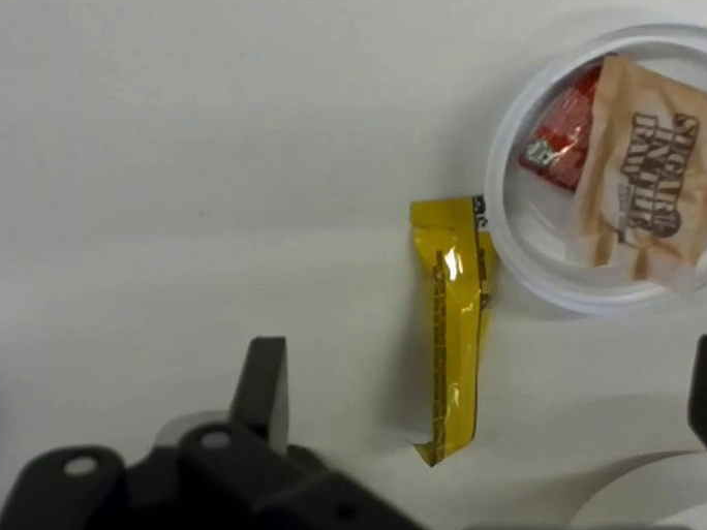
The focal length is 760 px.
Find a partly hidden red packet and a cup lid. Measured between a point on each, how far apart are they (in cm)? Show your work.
Partly hidden red packet: pixel (563, 131), depth: about 22.0 cm
Cup lid: pixel (539, 223), depth: about 25.0 cm
Gap across the image: about 2.5 cm
Depth gap = 25.0 - 22.0 = 3.0 cm
Straight-line distance = sqrt(gap across the image^2 + depth gap^2) = sqrt(2.5^2 + 3.0^2) = 3.9 cm
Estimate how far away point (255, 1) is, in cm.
21.5
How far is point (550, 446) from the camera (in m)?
0.29
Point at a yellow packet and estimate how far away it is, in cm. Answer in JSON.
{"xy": [451, 332], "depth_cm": 25.6}
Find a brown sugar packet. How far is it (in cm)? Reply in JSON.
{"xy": [663, 166], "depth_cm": 21.4}
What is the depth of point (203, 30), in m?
0.22
